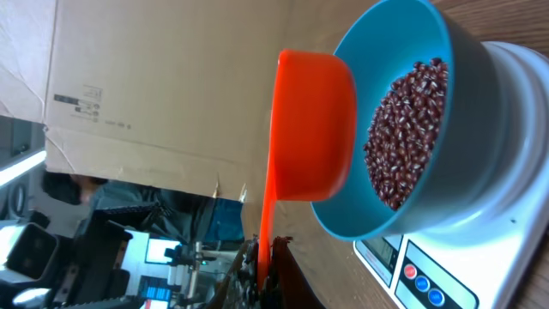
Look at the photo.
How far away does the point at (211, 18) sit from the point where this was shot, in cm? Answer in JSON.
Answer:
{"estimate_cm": 87.7}
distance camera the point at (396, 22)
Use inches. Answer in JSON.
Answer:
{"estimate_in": 7.9}
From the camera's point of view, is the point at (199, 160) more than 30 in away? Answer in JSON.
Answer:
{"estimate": true}
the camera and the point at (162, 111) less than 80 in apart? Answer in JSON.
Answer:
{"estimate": true}
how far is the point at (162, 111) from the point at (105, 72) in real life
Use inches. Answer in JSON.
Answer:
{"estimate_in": 8.0}
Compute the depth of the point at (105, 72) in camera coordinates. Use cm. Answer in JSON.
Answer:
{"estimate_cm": 87.2}
